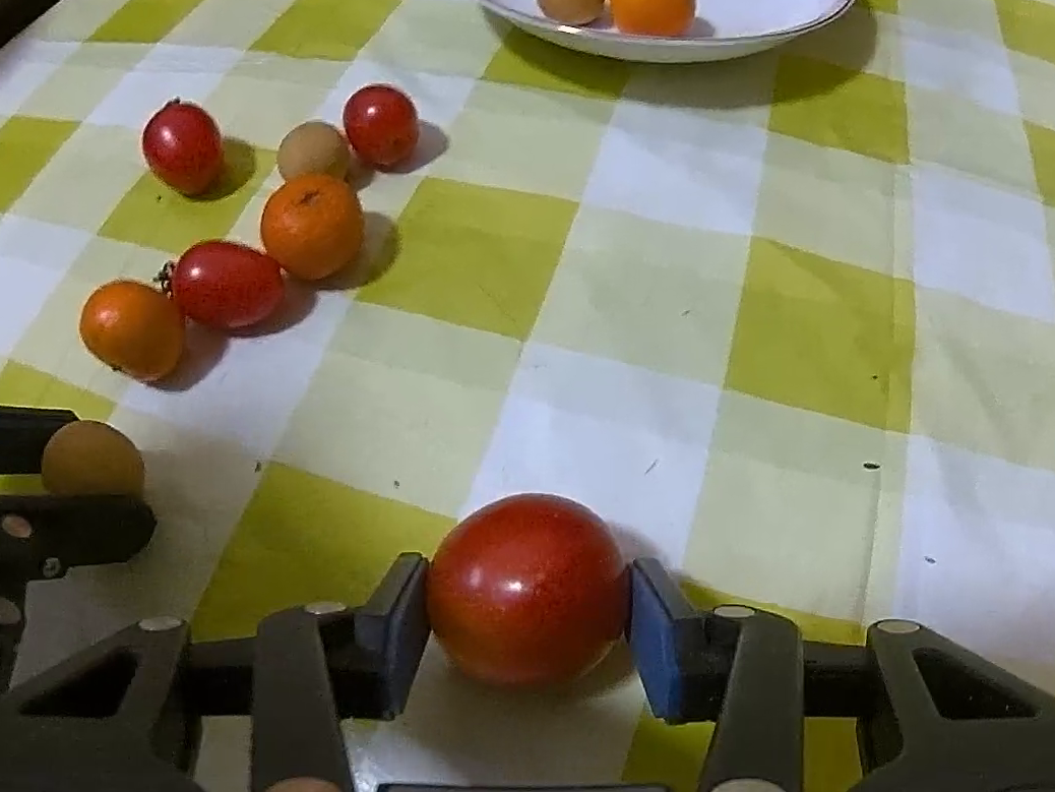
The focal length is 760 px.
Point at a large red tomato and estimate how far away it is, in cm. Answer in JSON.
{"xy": [525, 584], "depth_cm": 12.4}
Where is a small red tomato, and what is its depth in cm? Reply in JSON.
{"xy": [378, 116], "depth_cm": 23.9}
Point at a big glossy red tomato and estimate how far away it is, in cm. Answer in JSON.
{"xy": [226, 286], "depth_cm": 20.6}
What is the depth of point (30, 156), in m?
0.270
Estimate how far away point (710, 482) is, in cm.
19.1
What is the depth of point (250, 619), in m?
0.176
